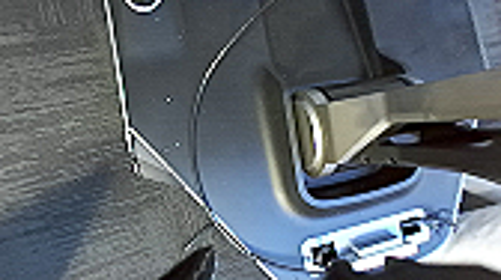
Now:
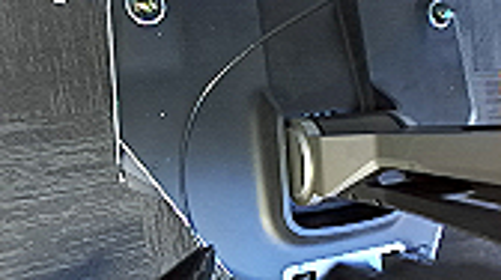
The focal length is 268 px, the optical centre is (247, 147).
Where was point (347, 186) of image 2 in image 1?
[359, 149]
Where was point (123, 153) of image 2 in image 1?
[135, 141]
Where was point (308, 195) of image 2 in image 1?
[320, 165]
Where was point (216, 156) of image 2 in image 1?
[225, 136]
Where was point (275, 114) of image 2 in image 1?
[281, 88]
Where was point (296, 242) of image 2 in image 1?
[312, 215]
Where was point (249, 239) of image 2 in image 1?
[265, 216]
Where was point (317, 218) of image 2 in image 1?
[332, 190]
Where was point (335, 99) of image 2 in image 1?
[341, 70]
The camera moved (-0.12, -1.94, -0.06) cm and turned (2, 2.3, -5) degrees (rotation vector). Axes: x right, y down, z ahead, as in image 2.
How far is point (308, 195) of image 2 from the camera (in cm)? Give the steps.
In image 1: (320, 165)
Lens distortion: small
With the camera's turn undone = (320, 165) rotated by (-2, -2.3, 5) degrees = (307, 180)
Shift in y = 180 - 195 = -15 px
Pixels from centre = 180 - 147 = 33 px
Depth = (focal length · move down - pixels from centre · move ahead) / shift = (268 · (-1.94) - 33 · (-0.06)) / (-15) = (-519.92 - (-1.98)) / (-15) = -517.94 / (-15) = 34.5 cm
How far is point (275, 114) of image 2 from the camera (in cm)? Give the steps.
In image 1: (281, 88)
Lens distortion: small
With the camera's turn undone = (281, 88) rotated by (-2, -2.3, 5) degrees = (274, 101)
Shift in y = 101 - 114 = -13 px
Pixels from centre = 101 - 147 = -46 px
Depth = (focal length · move down - pixels from centre · move ahead) / shift = (268 · (-1.94) - (-46) · (-0.06)) / (-13) = (-519.92 - 2.76) / (-13) = -522.68 / (-13) = 40.2 cm
